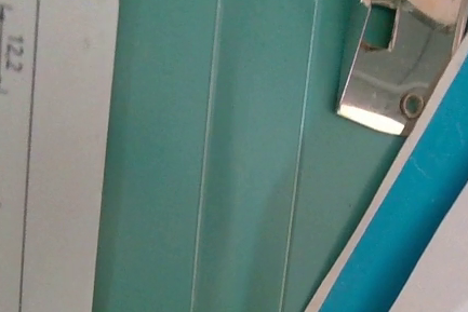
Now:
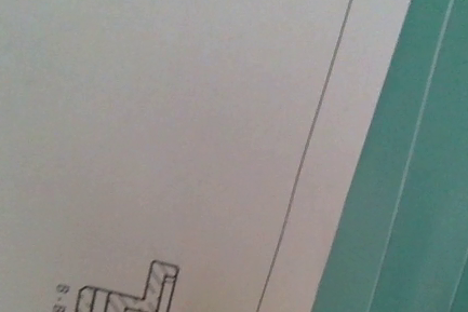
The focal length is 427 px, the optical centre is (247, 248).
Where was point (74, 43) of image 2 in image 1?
out of view
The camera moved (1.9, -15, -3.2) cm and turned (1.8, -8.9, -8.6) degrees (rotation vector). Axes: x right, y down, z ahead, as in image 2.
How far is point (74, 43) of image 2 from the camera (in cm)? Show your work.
In image 1: out of view, so can't triangulate
Depth by eye ≈ 7.1 cm
